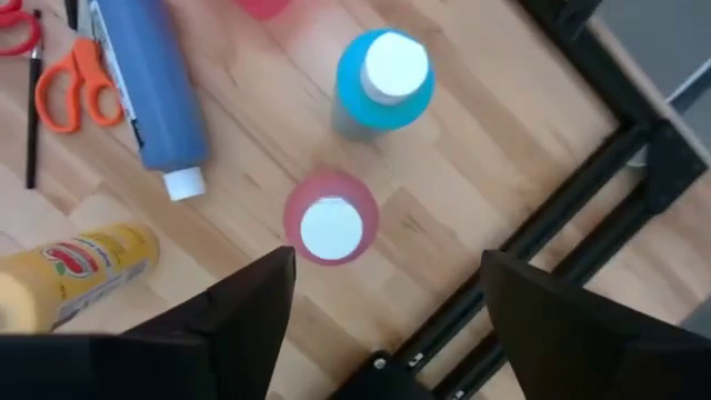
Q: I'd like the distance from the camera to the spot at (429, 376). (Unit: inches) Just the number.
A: 13.3
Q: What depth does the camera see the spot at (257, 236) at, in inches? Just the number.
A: 12.7
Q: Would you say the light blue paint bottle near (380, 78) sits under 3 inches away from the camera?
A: No
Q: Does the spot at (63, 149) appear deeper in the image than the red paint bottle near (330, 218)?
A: Yes
